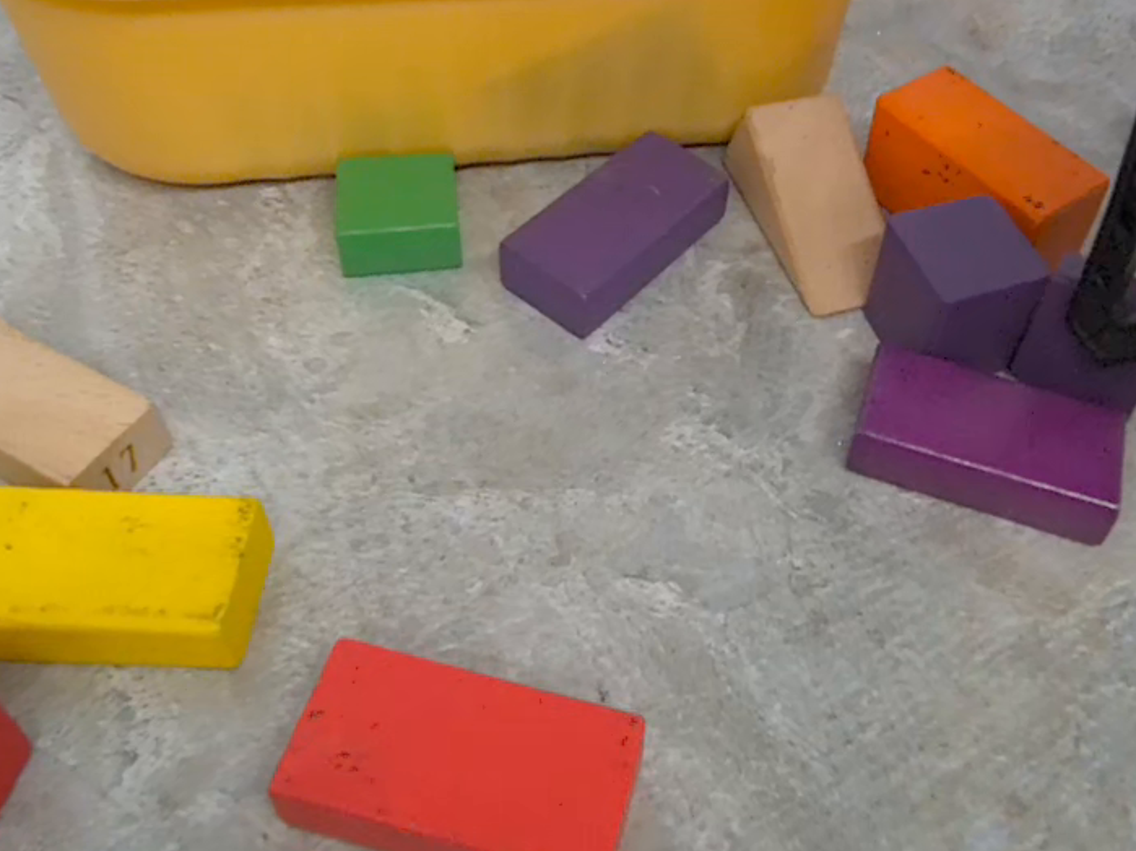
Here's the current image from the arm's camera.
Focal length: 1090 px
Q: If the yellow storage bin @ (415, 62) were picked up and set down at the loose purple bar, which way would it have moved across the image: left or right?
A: right
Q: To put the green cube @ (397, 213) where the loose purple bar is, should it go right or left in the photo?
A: right
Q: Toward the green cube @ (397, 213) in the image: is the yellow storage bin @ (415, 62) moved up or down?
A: down
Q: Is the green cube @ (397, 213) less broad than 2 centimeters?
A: nope
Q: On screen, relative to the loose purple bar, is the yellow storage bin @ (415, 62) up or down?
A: up
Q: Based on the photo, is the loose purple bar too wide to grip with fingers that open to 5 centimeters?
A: nope
